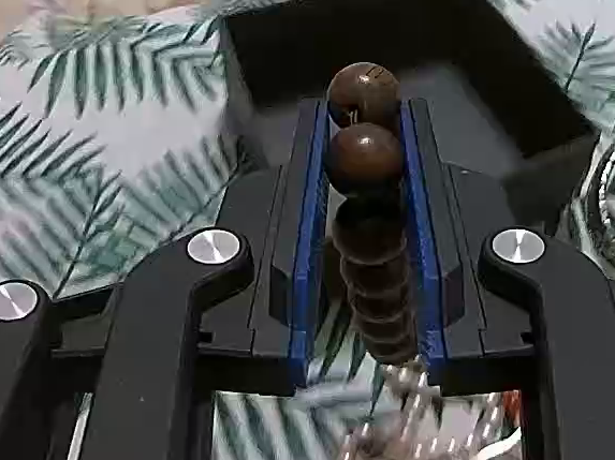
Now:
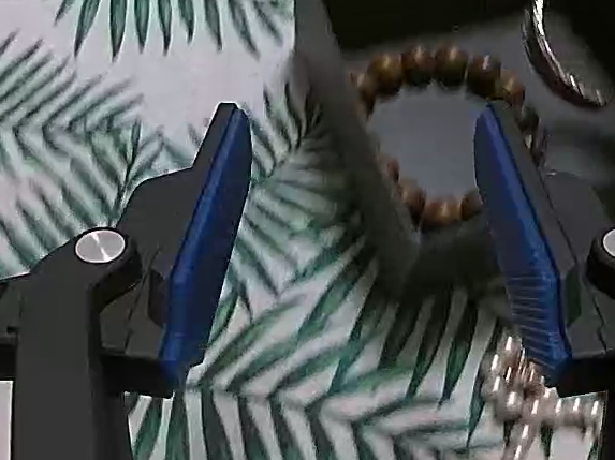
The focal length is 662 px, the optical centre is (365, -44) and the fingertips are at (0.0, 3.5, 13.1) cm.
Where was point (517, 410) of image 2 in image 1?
[408, 383]
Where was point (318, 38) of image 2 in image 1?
[240, 96]
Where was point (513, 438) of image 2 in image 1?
[407, 406]
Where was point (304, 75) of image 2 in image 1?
[233, 125]
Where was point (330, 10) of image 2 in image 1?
[245, 73]
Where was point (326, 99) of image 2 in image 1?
[252, 143]
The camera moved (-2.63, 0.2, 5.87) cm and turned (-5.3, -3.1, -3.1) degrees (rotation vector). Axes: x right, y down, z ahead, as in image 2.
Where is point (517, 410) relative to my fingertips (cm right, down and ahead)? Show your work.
In image 1: (408, 383)
Lens distortion: too large to triangulate
Depth by eye ≈ 16.6 cm
Right of the camera ≈ 4.7 cm
Down from the camera ≈ 14.1 cm
From the fingertips = (right, down, depth) − fingertips = (4.7, 14.1, 16.6) − (0.0, 3.5, 13.1) = (4.7, 10.6, 3.5) cm
Would closing now pinch that exact spot? no
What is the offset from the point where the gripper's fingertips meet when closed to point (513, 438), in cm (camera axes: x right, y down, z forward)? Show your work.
In image 1: (407, 406)
Lens distortion: too large to triangulate
Depth by eye ≈ 16.0 cm
Right of the camera ≈ 4.6 cm
Down from the camera ≈ 14.8 cm
From the fingertips = (right, down, depth) − fingertips = (4.6, 14.8, 16.0) − (0.0, 3.5, 13.1) = (4.6, 11.3, 2.9) cm
Would closing now pinch that exact spot? no
